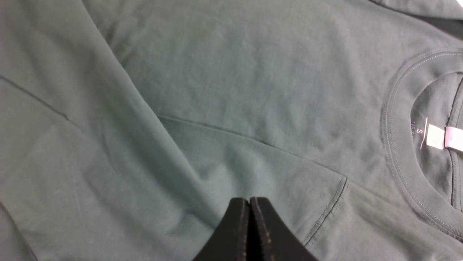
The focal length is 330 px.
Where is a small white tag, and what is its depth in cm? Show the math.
Location: (436, 133)
Endpoints: (434, 147), (437, 127)
Size in pixels = sqrt((437 - 434)**2 + (147 - 127)**2) = 20 px
Actual size ~ 2.0 cm
Depth = focal length * actual size / size in pixels = 330 * 2.0 / 20 = 33.0 cm
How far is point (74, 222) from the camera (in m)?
0.252
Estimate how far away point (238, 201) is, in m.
0.111
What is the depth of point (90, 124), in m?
0.268
